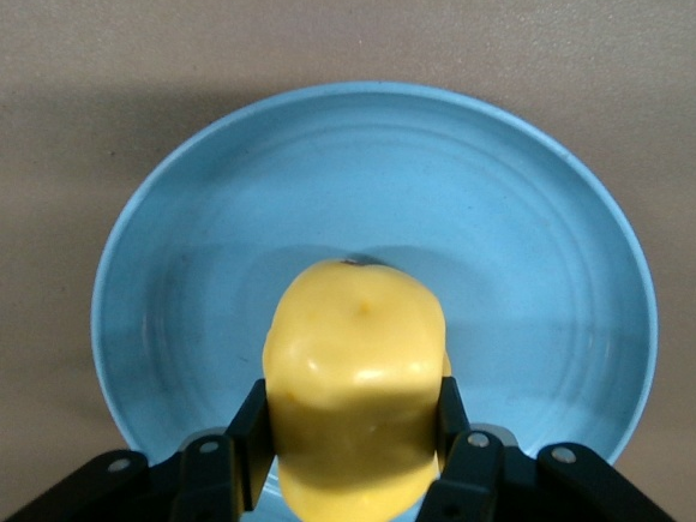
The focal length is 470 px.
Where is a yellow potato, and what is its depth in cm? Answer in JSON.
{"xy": [354, 366], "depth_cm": 13.2}
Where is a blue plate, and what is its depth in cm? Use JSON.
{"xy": [480, 246], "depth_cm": 16.8}
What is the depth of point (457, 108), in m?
0.145
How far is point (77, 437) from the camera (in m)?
0.211
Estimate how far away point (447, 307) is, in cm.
17.7
